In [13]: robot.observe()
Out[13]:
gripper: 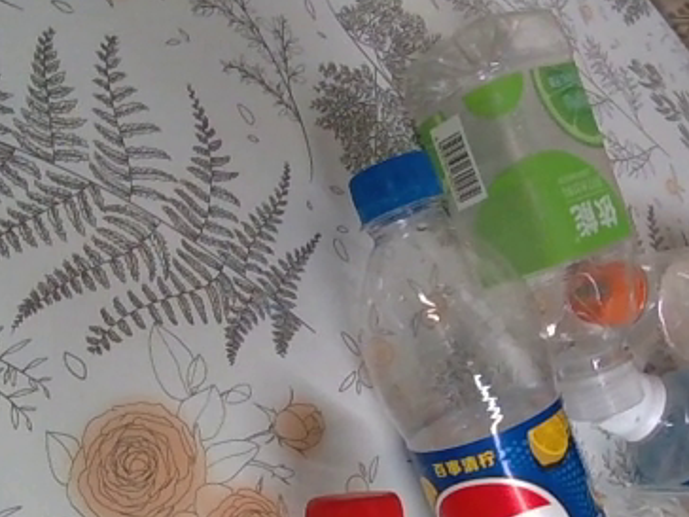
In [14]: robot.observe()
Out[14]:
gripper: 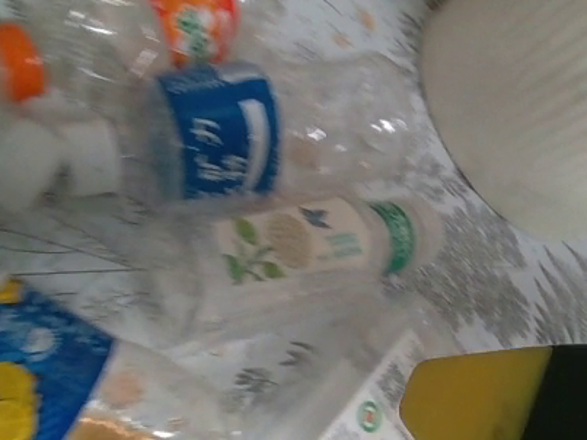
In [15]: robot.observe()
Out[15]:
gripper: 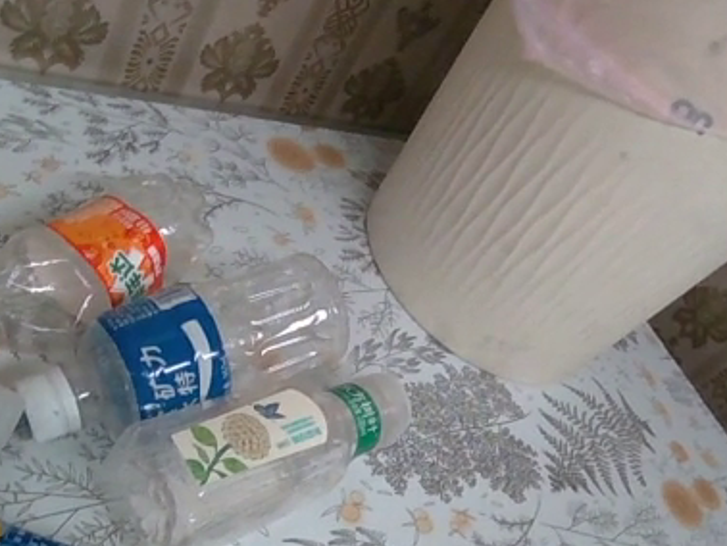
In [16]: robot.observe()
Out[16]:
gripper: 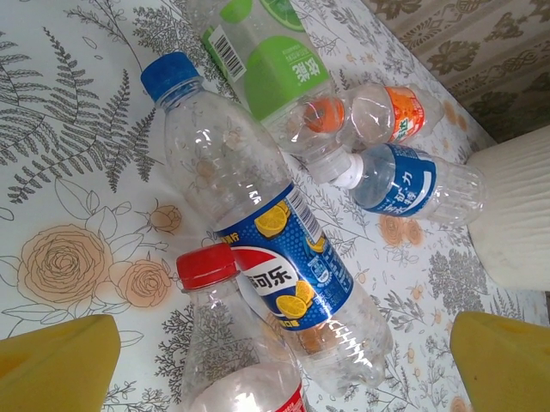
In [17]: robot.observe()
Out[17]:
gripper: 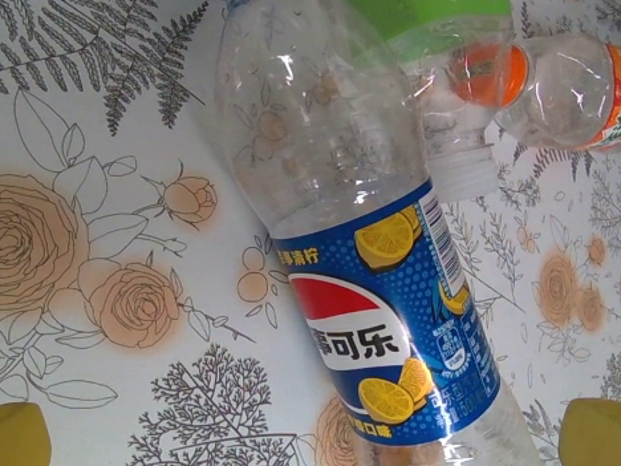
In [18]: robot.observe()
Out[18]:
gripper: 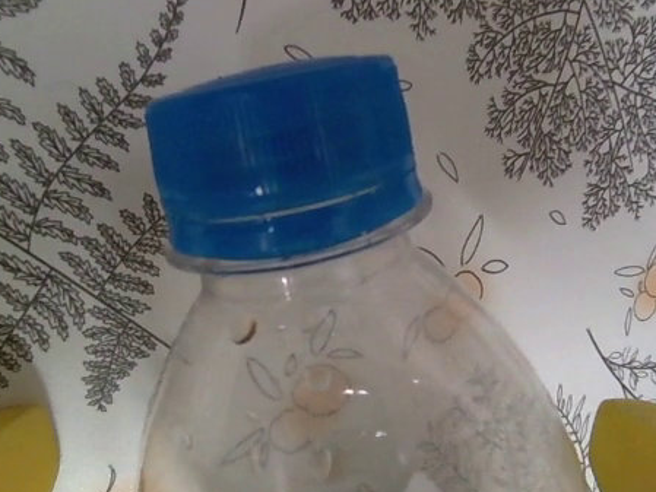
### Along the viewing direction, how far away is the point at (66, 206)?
8.8 centimetres.

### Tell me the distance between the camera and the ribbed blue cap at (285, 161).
5.6 centimetres.

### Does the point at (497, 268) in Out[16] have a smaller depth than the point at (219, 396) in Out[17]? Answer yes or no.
No.

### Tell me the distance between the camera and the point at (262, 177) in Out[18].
5.7 centimetres.

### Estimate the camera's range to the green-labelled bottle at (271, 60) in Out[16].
21.5 centimetres.

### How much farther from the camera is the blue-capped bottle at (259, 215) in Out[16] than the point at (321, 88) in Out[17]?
3.0 centimetres.

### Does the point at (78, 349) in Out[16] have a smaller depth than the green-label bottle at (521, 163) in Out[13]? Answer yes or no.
Yes.

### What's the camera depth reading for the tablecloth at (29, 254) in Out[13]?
21.9 centimetres.

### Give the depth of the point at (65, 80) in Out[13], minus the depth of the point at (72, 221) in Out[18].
15.2 centimetres.

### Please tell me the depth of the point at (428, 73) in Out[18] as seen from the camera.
10.8 centimetres.

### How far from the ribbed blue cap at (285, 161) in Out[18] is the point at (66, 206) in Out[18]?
4.9 centimetres.

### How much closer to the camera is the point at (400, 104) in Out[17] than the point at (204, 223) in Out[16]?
5.9 centimetres.

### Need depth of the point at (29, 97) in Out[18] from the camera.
8.2 centimetres.

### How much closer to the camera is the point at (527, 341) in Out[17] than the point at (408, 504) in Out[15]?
13.3 centimetres.

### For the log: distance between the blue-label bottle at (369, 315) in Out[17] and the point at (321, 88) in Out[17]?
6.8 centimetres.

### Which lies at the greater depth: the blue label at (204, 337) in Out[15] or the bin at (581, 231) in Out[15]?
The bin.

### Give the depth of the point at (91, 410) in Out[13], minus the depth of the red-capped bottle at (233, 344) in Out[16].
5.1 centimetres.

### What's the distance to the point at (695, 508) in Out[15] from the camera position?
56.3 centimetres.

